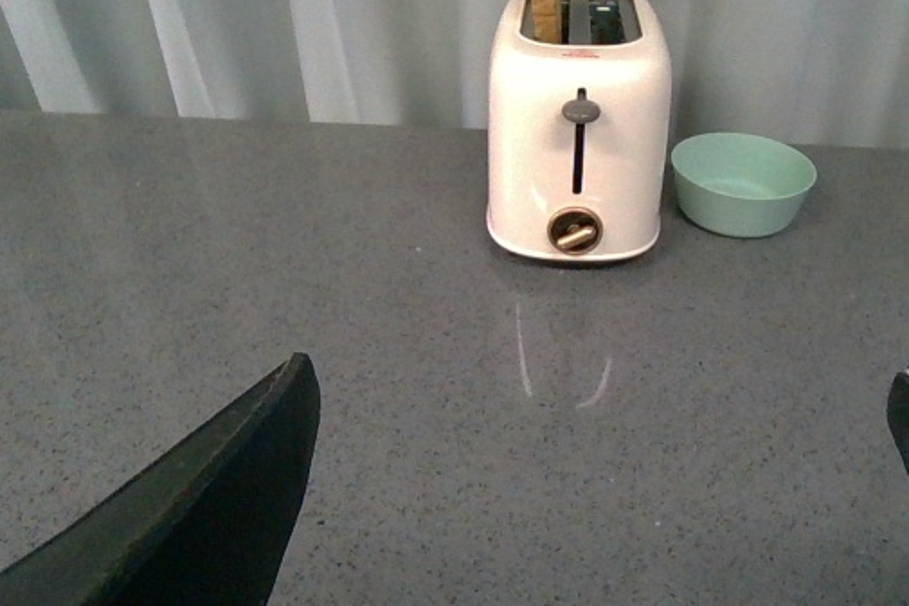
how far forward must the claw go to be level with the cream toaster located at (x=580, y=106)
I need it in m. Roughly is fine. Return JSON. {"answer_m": 0.36}
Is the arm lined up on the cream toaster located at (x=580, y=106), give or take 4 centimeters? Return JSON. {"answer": false}
